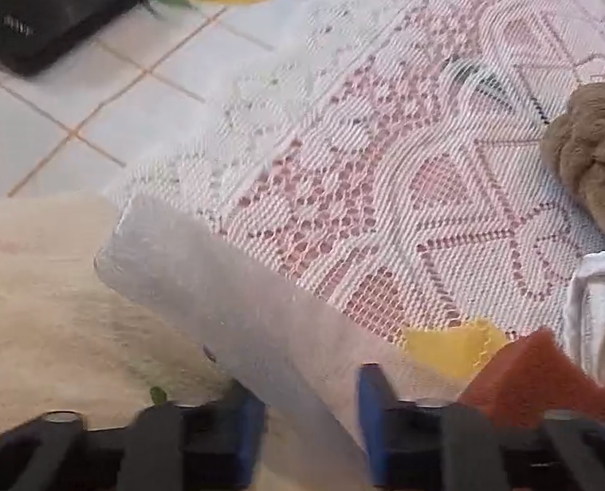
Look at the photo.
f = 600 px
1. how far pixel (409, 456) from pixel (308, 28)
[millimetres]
227
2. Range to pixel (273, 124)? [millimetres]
237
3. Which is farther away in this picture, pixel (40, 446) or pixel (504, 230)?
pixel (504, 230)
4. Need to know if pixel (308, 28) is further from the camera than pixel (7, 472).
yes
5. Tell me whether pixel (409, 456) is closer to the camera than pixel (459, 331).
yes
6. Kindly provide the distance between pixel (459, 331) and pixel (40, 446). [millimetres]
151
